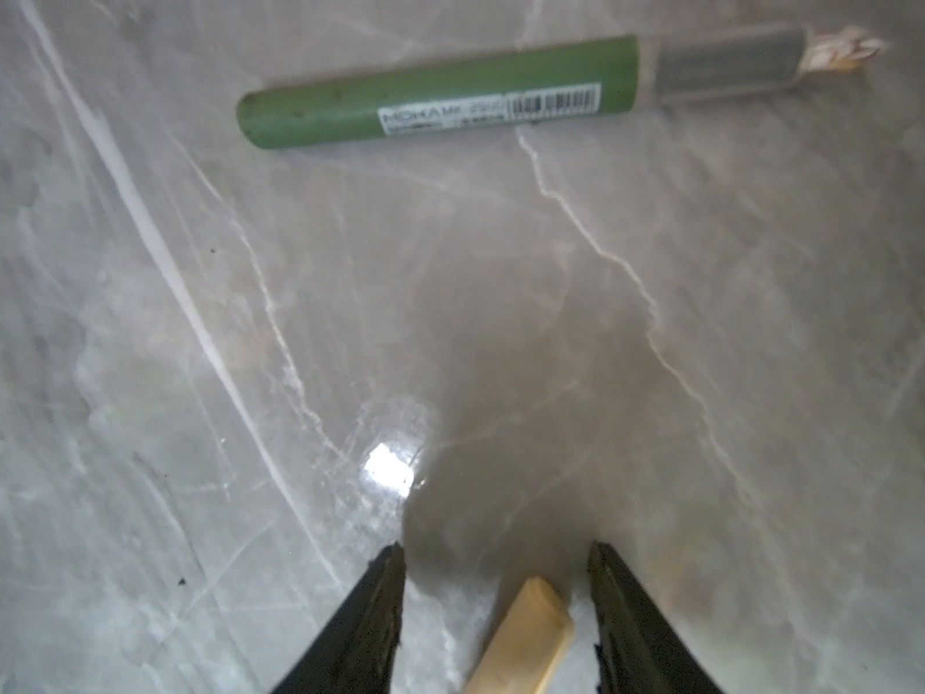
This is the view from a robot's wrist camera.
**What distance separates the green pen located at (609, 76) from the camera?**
0.073 metres

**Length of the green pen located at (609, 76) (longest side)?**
0.127 metres

